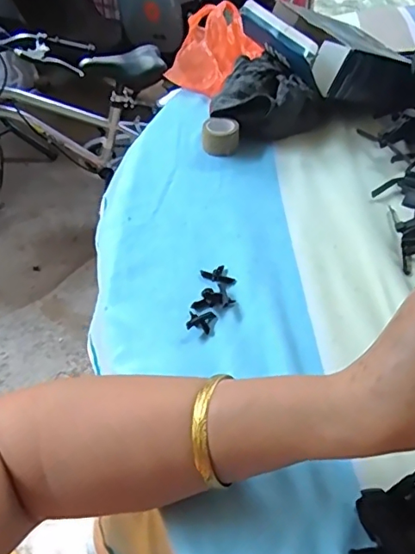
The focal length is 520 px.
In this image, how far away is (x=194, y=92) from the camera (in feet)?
2.11

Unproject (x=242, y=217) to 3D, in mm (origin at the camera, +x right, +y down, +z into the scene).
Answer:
(31, -54, 464)

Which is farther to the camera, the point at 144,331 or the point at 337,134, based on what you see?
the point at 337,134

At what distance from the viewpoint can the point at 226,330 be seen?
376 mm

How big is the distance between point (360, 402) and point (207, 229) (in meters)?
0.26

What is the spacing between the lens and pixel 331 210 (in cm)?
46.4

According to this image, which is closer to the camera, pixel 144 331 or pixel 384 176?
pixel 144 331

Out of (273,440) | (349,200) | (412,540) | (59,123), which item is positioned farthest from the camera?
(59,123)

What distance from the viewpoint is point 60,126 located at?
1.56 meters

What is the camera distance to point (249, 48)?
2.199 ft

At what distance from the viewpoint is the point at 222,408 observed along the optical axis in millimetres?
260

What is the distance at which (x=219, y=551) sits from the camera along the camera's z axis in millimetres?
275

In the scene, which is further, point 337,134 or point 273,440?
point 337,134

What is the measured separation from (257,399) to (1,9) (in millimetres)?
2765

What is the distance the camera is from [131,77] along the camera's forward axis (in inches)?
56.30

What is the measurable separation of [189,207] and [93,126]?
1236 mm

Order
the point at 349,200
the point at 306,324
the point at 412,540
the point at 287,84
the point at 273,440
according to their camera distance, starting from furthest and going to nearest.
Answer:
1. the point at 287,84
2. the point at 349,200
3. the point at 306,324
4. the point at 412,540
5. the point at 273,440

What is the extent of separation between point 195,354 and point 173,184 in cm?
20.2

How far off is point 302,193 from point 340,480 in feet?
0.88

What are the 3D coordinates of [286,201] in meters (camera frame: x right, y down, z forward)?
(0.073, -0.069, 0.478)

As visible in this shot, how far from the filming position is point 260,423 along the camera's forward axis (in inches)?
9.71

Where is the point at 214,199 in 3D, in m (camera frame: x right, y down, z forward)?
(0.007, -0.073, 0.486)

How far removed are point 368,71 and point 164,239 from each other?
290 millimetres
